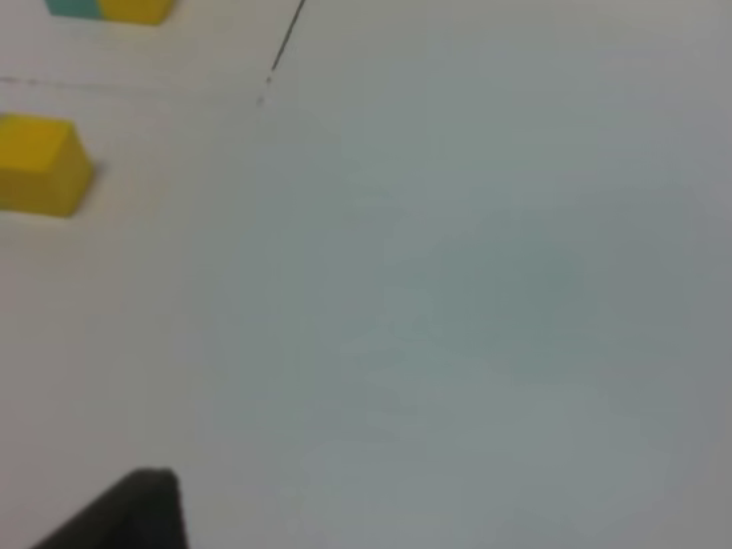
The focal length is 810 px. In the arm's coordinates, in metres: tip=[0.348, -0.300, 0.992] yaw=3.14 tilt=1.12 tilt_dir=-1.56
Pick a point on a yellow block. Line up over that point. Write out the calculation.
Yellow block: at (46, 167)
Going straight down, the gripper lands: below the picture
Gap right in the picture: about -0.195 m
Gap up in the picture: about 0.278 m
Picture right, in the arm's axes = (cos(yaw), sin(yaw)) = (cos(3.14), sin(3.14)) = (-1.000, 0.002)
Picture up, in the arm's axes = (-sin(yaw), cos(yaw)) = (-0.002, -1.000)
Move = gap right * picture right + gap up * picture up = -0.195 * (-1.000, 0.002) + 0.278 * (-0.002, -1.000) = (0.194, -0.278) m
New position = tip + move = (0.348, -0.300) + (0.194, -0.278) = (0.542, -0.578) m
Length of the move = sqrt(0.194^2 + (-0.278)^2) = 0.339 m
Lined up before the move (within 0.02 m)? 0.339 >= 0.02, so no
